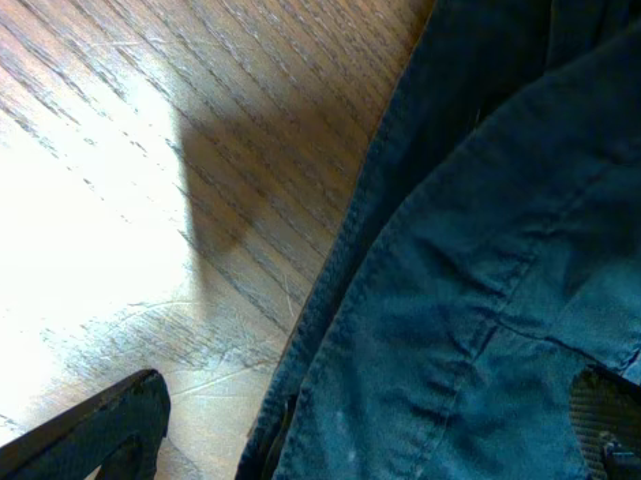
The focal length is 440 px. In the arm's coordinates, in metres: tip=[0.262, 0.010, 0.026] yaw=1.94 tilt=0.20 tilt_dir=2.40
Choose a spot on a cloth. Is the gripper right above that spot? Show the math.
Cloth: pixel (572, 236)
Spot straight below the gripper: (342, 303)
Gap right in the picture ≈ 0.072 m
Gap up in the picture ≈ 0.017 m
Picture right, in the arm's axes = (cos(yaw), sin(yaw)) = (cos(1.94), sin(1.94)) = (-0.361, 0.933)
Picture up, in the arm's axes = (-sin(yaw), cos(yaw)) = (-0.933, -0.361)
Move = gap right * picture right + gap up * picture up = 0.072 * (-0.361, 0.933) + 0.017 * (-0.933, -0.361) = (-0.042, 0.061) m
Target = tip + move = (0.262, 0.010) + (-0.042, 0.061) = (0.220, 0.071) m
Length of the move = sqrt((-0.042)^2 + 0.061^2) = 0.074 m
Lined up (within 0.02 m)? 0.074 >= 0.02, so no
